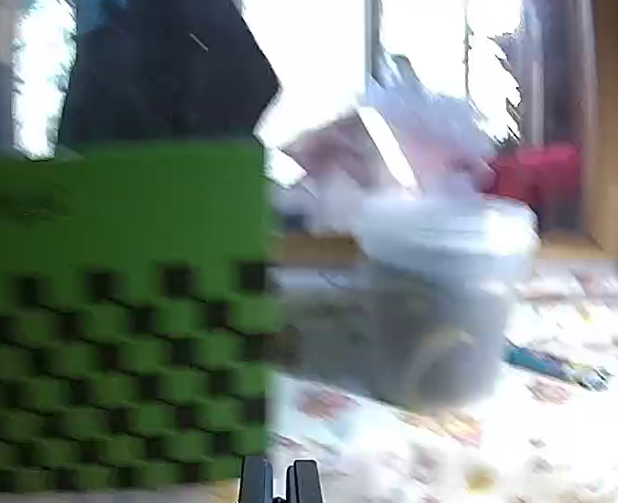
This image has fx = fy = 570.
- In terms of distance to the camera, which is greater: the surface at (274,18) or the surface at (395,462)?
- The surface at (274,18).
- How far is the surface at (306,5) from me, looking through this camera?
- 154.6 cm.
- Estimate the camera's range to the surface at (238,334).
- 19.9 cm.
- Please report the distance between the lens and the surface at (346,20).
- 157.1 cm.
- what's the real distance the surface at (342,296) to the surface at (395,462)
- 12.4 cm.
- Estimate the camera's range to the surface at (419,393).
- 27.6 cm.
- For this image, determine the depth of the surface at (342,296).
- 35.2 cm.
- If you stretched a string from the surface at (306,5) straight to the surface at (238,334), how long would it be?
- 154.4 cm.
